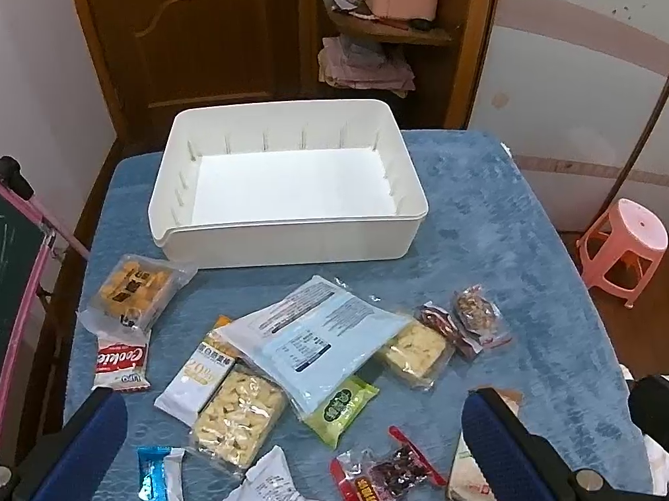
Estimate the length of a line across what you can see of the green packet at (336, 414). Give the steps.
True size ≈ 7.4 cm
Opposite edges: (316, 435), (368, 382)
Size in pixels = √((368 - 316)² + (435 - 382)²) = 74 px
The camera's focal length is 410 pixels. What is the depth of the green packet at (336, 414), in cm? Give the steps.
Distance = focal length · true size / size in pixels = 410 · 7.4 / 74 = 41.0 cm
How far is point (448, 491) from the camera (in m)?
0.330
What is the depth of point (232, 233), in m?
0.435
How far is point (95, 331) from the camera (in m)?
0.418
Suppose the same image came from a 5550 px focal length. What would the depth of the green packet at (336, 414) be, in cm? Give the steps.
Distance = focal length · true size / size in pixels = 5550 · 7.4 / 74 = 555.0 cm
